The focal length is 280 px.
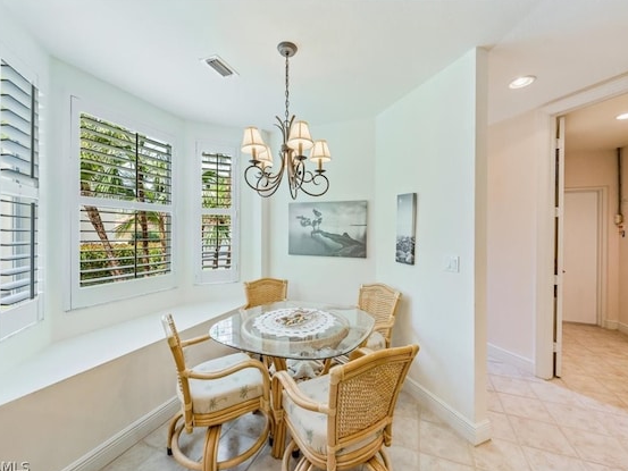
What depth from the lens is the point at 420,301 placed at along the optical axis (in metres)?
2.42

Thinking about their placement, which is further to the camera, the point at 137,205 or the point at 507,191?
the point at 507,191

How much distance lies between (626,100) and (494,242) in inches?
66.8

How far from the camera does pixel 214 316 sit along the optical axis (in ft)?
8.92

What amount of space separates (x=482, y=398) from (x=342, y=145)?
267 cm

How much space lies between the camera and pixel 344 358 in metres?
2.78

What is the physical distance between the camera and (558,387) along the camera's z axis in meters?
2.56

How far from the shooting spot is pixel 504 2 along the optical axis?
1.52 meters

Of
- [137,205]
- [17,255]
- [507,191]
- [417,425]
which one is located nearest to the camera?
[17,255]

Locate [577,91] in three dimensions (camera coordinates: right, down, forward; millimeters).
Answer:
(2323, -1272, 2445)

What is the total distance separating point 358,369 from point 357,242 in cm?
200

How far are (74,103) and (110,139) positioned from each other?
328mm

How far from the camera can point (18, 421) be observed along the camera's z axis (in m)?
1.36

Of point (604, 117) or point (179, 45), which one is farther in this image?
point (604, 117)

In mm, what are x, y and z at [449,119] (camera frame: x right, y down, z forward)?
(1028, -882, 2106)

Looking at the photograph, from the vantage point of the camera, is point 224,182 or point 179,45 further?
point 224,182

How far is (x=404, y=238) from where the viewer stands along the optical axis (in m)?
2.56

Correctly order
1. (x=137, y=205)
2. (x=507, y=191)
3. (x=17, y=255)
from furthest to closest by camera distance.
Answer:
1. (x=507, y=191)
2. (x=137, y=205)
3. (x=17, y=255)

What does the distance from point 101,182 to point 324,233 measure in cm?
217

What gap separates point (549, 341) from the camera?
8.92ft

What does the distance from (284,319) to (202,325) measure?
93 centimetres

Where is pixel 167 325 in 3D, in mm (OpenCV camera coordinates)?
(-842, 516, 1572)

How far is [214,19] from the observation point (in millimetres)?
1636
